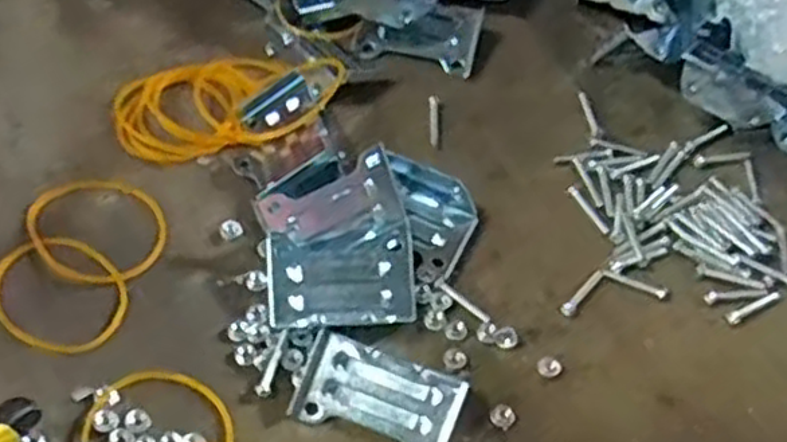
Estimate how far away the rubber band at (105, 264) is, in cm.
36.5
